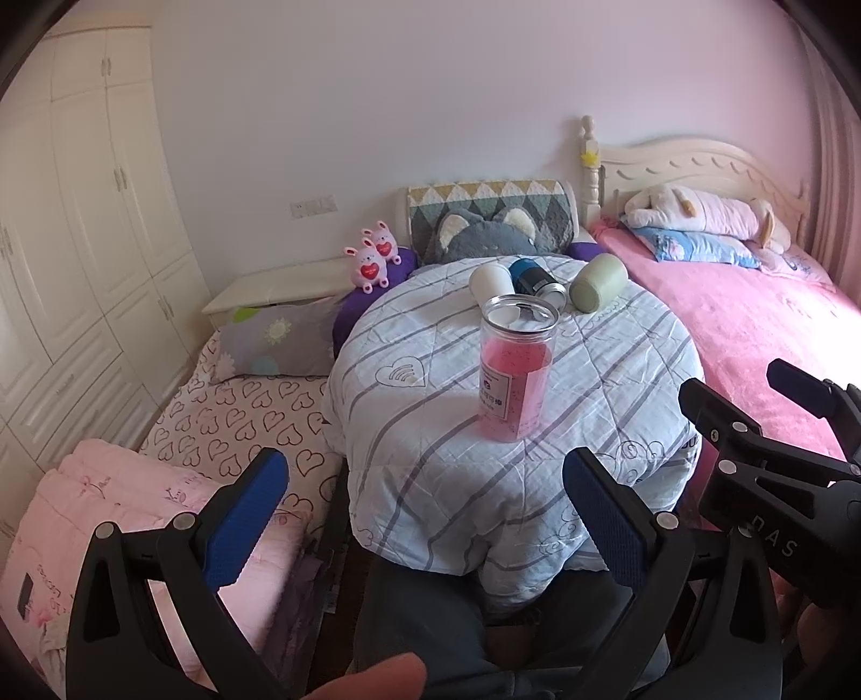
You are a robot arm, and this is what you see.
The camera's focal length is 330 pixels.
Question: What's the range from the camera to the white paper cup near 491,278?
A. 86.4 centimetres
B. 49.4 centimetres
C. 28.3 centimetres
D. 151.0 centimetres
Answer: B.

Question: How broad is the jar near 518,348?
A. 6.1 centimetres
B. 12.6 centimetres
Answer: A.

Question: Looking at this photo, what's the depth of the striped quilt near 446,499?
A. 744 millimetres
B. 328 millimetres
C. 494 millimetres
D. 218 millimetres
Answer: B.

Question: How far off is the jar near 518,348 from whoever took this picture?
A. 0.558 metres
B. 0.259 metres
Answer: B.

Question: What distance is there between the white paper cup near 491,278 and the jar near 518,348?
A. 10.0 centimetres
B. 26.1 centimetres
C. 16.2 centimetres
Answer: B.

